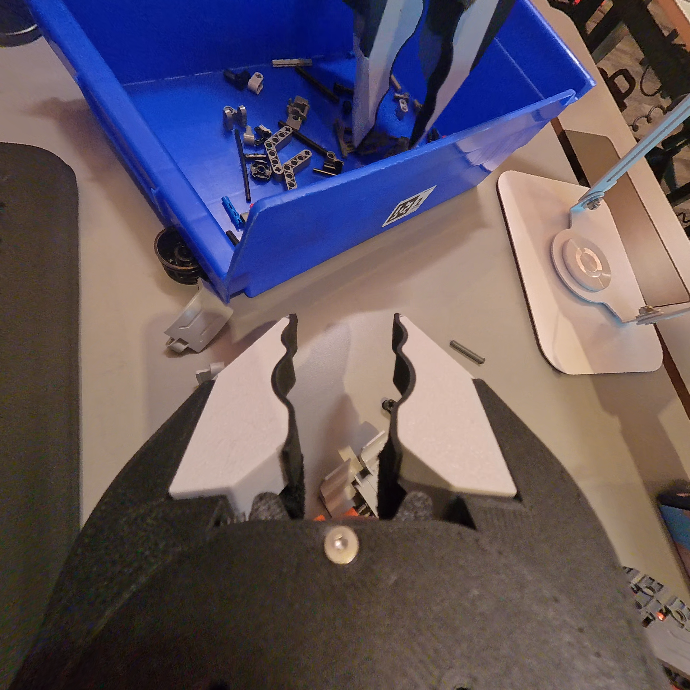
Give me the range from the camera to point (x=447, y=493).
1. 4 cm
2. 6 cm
2.
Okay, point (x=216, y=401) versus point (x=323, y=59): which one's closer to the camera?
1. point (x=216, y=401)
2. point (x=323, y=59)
1.
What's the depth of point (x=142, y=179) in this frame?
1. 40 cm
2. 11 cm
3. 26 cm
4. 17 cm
4.
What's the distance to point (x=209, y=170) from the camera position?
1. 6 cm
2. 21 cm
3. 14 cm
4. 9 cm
2.
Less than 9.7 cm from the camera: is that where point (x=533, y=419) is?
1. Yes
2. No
2.
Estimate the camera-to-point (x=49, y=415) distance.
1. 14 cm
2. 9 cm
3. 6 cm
1.
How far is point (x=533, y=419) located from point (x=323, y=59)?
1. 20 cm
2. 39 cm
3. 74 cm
2.
